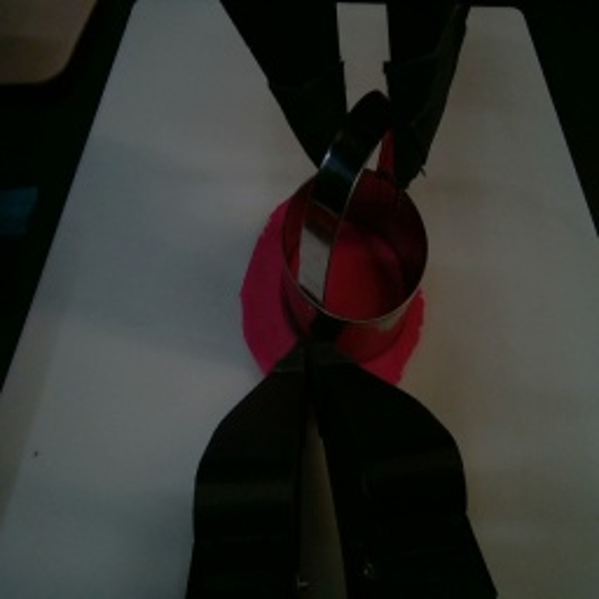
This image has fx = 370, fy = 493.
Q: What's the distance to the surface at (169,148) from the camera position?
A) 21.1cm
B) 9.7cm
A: A) 21.1cm
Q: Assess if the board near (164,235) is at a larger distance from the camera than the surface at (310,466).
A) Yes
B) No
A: A) Yes
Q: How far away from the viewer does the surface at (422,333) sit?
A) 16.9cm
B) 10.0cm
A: A) 16.9cm
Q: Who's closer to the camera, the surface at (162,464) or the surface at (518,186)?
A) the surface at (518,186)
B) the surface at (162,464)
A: B) the surface at (162,464)
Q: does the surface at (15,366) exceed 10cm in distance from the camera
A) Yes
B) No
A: A) Yes
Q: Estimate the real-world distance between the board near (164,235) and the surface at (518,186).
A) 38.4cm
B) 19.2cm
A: B) 19.2cm
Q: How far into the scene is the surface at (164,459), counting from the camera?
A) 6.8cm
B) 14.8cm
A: B) 14.8cm
